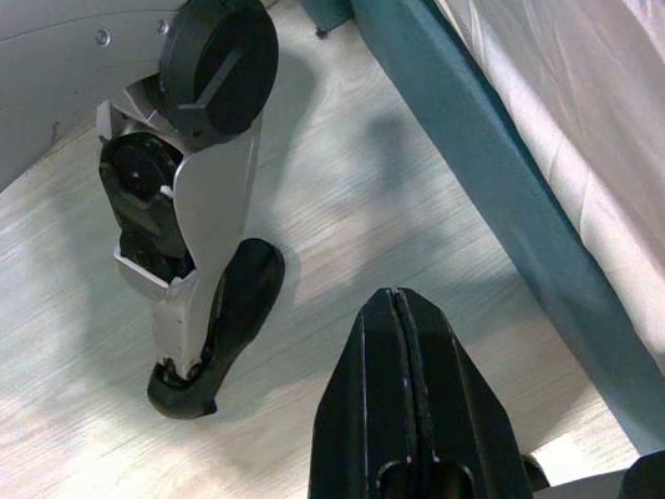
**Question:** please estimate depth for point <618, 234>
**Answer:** Roughly 22.8cm

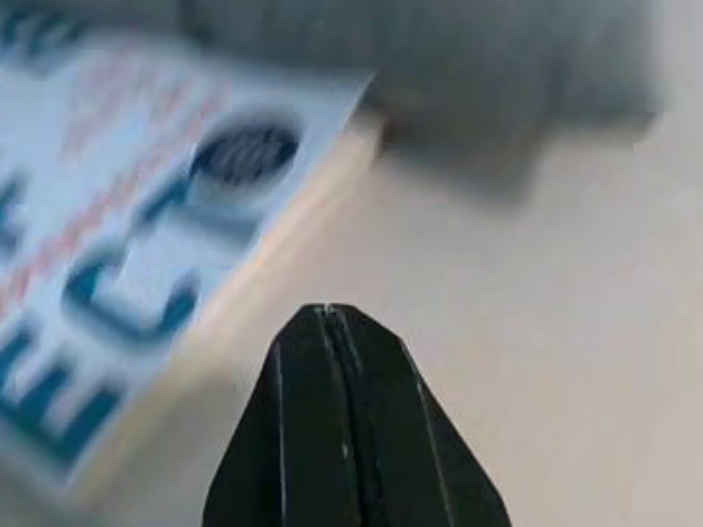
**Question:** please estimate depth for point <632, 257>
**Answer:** Roughly 21.2cm

